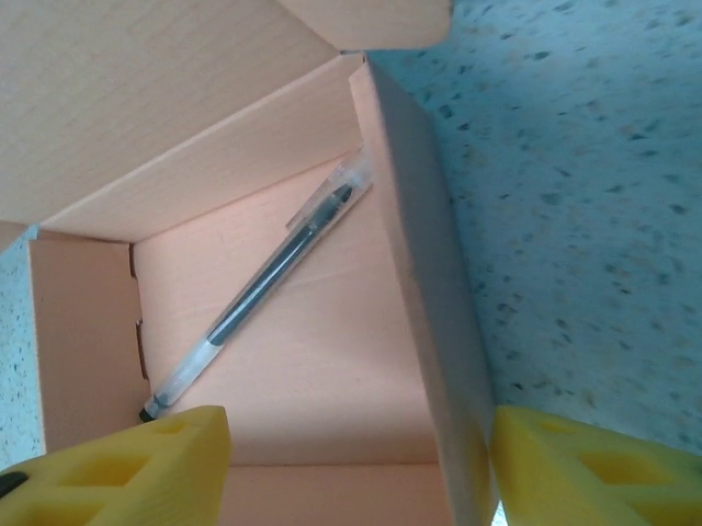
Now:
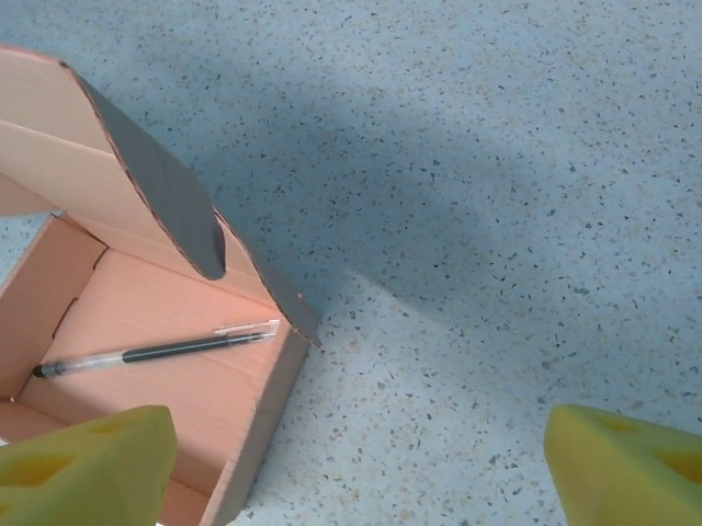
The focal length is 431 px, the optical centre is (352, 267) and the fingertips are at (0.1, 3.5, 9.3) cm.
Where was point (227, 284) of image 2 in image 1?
[275, 171]
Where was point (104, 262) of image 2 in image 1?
[139, 262]
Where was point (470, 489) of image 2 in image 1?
out of view
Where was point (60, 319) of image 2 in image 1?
[140, 354]
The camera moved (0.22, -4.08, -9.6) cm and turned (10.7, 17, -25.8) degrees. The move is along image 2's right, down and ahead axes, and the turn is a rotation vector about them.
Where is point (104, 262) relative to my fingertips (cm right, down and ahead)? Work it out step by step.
Match in image 1: (139, 262)
Lens distortion: small
With the camera's turn undone = (139, 262) rotated by (-10.7, -17, 25.8) degrees = (-36, 203)
Disparity in x = -36 - 104 = -140 px
Pixels from centre = -36 - 352 = -388 px
Depth = (focal length * move right - pixels from centre * move ahead) / disparity = (431 * 0.22 - (-388) * (-9.6)) / (-140) = (94.82 - 3724.8) / (-140) = -3629.98 / (-140) = 25.9 cm
Right of the camera ≈ -15.1 cm
Down from the camera ≈ -0.3 cm
Offset = (right, down, depth) - fingertips = (-15.1, -0.3, 25.9) - (0.1, 3.5, 9.3) = (-15.2, -3.8, 16.6) cm
Would the fingertips close on that exact spot? no
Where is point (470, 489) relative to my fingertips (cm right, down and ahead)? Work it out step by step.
Match in image 1: out of view, so can't triangulate
Estimated depth ≈ 19.8 cm
Right of the camera = (x - centre x) * depth / focal length = (470 - 352) * 19.8 / 431 = 5.4 cm
Down from the camera = (y - centre y) * depth / focal length = (489 - 267) * 19.8 / 431 = 10.2 cm
Offset = (right, down, depth) - fingertips = (5.4, 10.2, 19.8) - (0.1, 3.5, 9.3) = (5.3, 6.7, 10.5) cm
Would the fingertips close on that exact spot? no
